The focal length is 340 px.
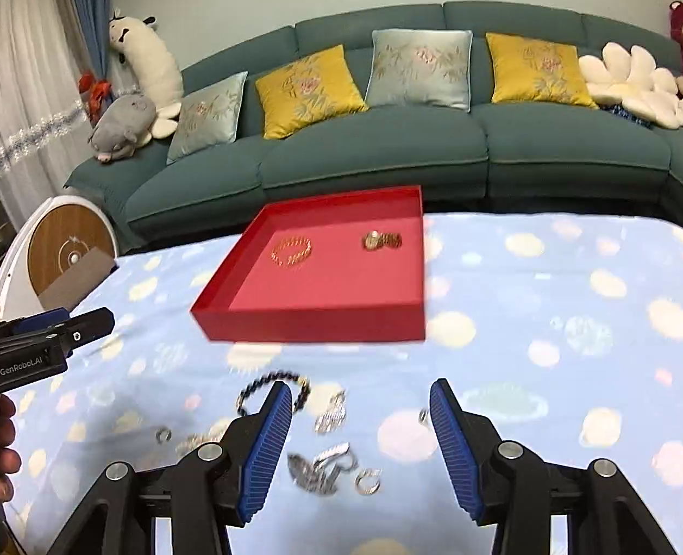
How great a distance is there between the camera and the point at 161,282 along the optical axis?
0.50 m

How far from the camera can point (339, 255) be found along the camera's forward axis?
0.43 m

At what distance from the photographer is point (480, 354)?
26.5cm

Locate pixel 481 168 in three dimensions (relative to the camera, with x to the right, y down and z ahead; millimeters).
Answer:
(397, -320, 866)

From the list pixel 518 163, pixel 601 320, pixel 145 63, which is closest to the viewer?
pixel 601 320

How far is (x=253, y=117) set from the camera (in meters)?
1.37

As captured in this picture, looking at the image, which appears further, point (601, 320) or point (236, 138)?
point (236, 138)

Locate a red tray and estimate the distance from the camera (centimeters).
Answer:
(315, 324), 30.0 centimeters

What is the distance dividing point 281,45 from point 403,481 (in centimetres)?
174.6

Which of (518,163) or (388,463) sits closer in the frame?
(388,463)

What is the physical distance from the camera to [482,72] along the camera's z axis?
107.8 cm

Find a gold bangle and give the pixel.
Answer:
[292, 251]

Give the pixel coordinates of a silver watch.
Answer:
[321, 468]

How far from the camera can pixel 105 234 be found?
1.18 meters

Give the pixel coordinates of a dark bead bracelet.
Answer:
(263, 381)

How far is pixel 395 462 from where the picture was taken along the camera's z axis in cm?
20.9

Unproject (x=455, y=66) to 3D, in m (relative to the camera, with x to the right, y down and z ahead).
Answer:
(0.418, -0.812, 1.036)

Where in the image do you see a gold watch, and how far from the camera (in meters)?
(382, 240), 0.428 meters

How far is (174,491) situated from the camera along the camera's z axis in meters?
0.06

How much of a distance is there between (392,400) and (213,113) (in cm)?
147.7

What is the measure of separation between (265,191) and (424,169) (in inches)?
19.67

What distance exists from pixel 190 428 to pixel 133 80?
7.278ft
